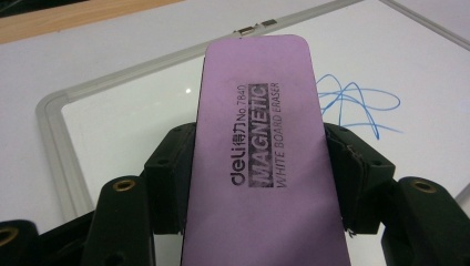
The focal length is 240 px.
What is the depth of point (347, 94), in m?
0.233
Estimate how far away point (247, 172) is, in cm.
8.1
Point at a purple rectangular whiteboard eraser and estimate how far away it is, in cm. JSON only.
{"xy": [265, 216], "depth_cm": 7.5}
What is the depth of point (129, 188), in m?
0.063
